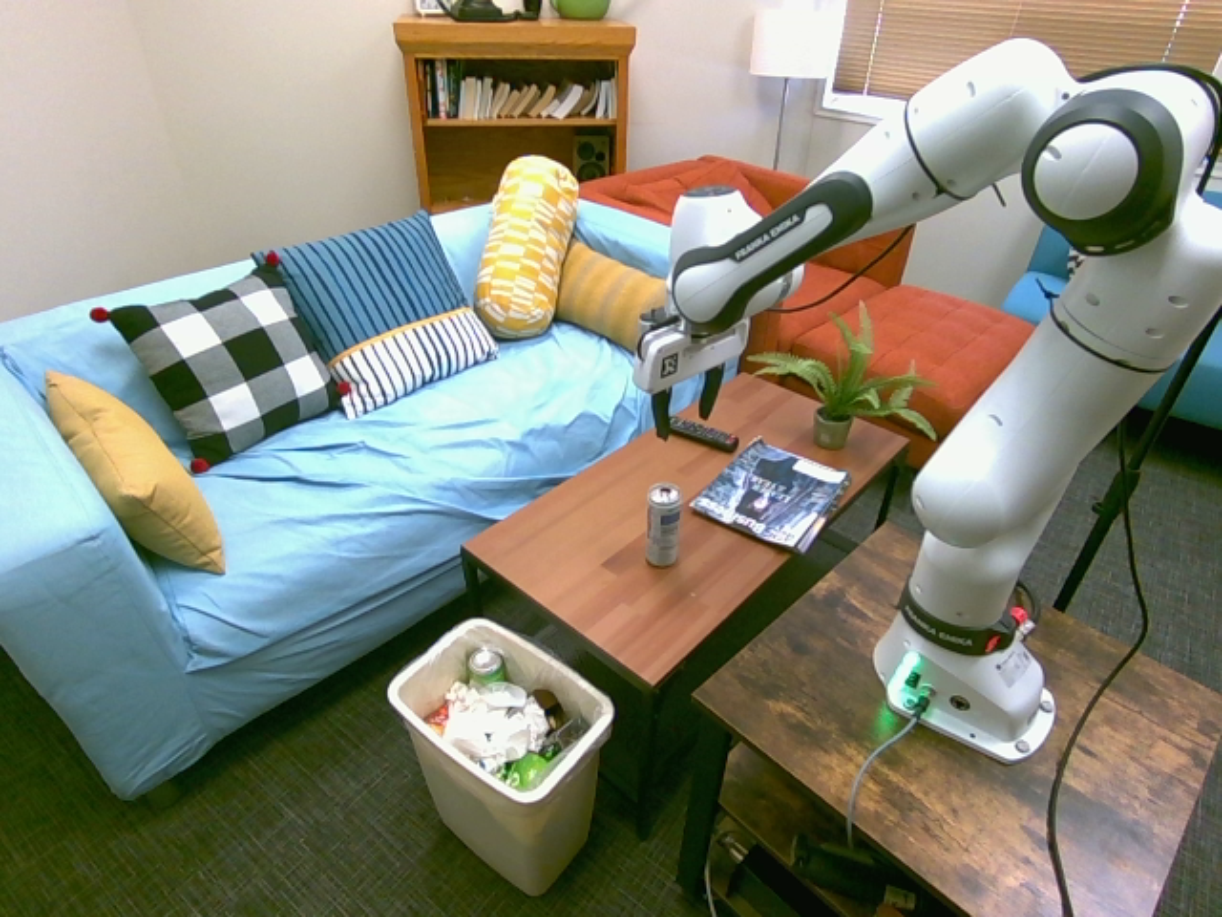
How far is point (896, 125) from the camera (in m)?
0.706
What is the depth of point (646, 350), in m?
0.987
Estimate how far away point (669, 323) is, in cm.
99.1
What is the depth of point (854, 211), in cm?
72.1
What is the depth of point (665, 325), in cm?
98.8
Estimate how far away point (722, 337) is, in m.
1.067
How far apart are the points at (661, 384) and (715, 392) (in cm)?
13.6
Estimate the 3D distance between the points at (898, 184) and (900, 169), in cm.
1.3
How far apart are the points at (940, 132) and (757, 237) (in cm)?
19.0
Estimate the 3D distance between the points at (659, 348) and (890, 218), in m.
0.337
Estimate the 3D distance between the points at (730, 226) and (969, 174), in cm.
29.2
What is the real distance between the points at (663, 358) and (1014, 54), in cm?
49.7
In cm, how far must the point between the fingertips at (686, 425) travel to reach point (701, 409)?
4.1
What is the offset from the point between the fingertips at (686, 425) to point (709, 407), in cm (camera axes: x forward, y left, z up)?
0.7, -3.5, 2.6
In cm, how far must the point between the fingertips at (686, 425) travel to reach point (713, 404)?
5.1
